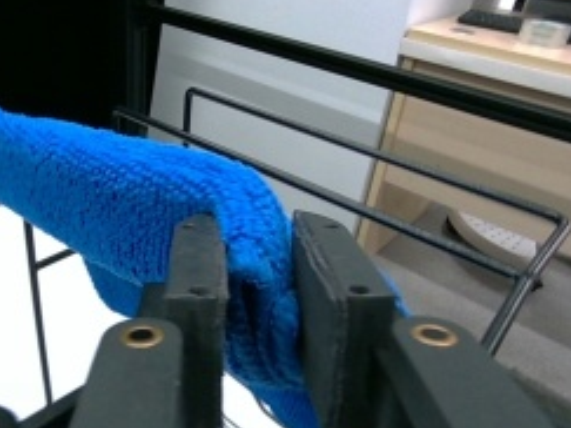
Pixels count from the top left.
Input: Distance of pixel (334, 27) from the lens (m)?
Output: Approximately 1.42m
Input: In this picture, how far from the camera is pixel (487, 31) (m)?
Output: Approximately 1.39m
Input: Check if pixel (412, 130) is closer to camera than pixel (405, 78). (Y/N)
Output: N
